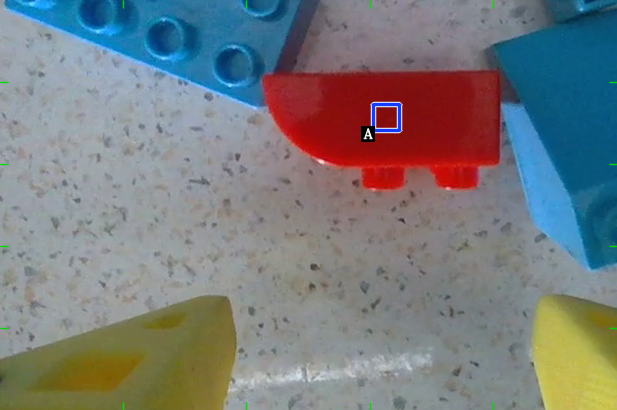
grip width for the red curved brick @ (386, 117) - 1 inch
